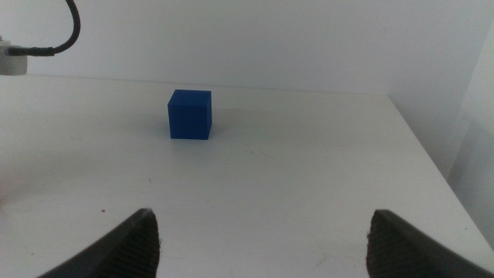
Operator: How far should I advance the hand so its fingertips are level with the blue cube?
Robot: Roughly 33.3 cm
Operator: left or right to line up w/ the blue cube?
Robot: Left
